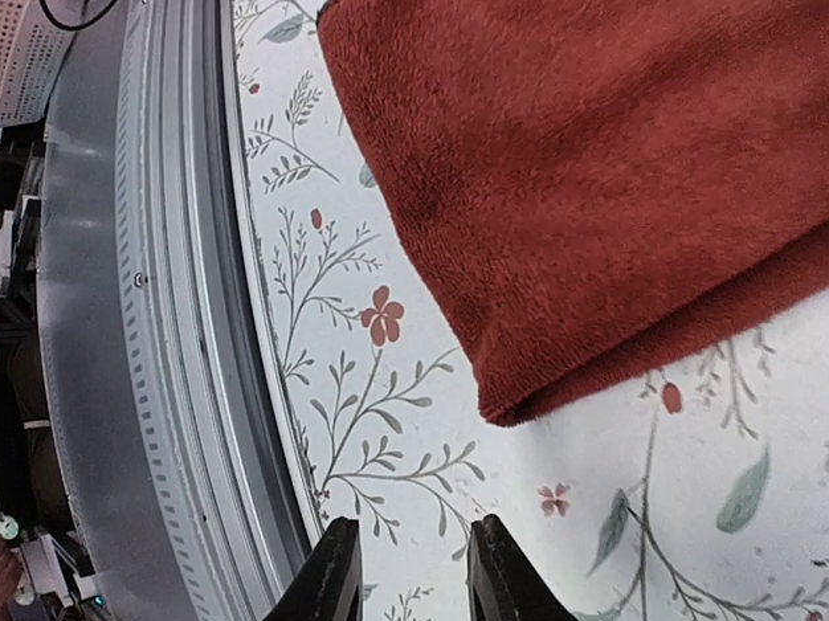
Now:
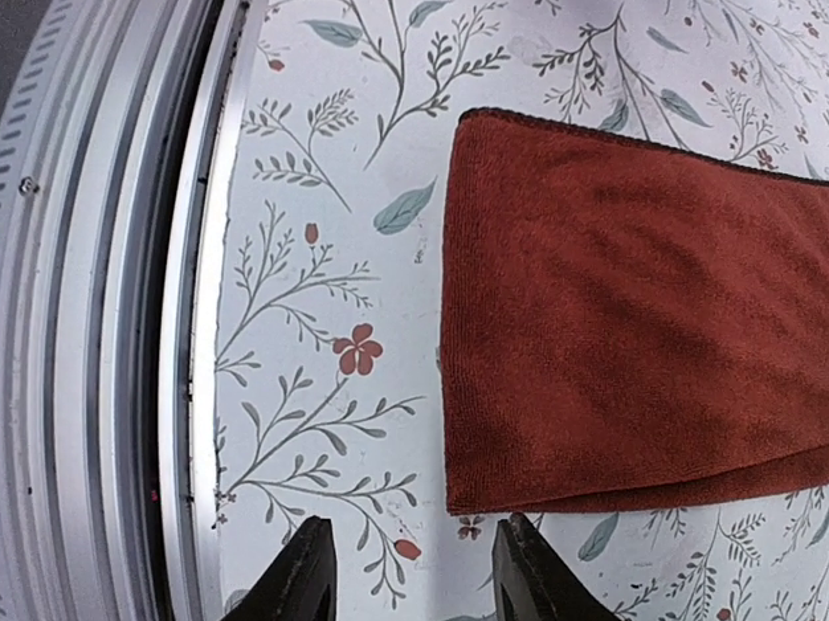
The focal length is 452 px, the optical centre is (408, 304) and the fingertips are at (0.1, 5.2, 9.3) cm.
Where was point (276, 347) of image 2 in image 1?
[320, 339]
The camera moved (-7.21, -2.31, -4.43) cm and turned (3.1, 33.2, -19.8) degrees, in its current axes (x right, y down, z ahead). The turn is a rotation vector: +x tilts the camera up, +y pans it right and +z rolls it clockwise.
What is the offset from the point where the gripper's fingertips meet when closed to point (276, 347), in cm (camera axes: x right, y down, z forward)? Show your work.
Match in image 1: (320, 339)
Lens distortion: small
With the camera's turn undone = (320, 339) rotated by (-3.1, -33.2, 19.8) degrees = (-43, 280)
Shift in x = -43 − 276 = -319 px
Pixels from centre = -43 − 408 = -451 px
Depth = (focal length × move right − pixels from centre × move ahead) ÷ shift = (452 × (-7.21) − (-451) × (-4.43)) ÷ (-319) = (-3258.92 − 1997.93) ÷ (-319) = -5256.85 ÷ (-319) = 16.5 cm
Right of the camera ≈ -5.0 cm
Down from the camera ≈ 1.6 cm
Offset = (right, down, depth) − fingertips = (-5.0, 1.6, 16.5) − (0.1, 5.2, 9.3) = (-5.1, -3.6, 7.2) cm
Is that point where the fingertips would close? no
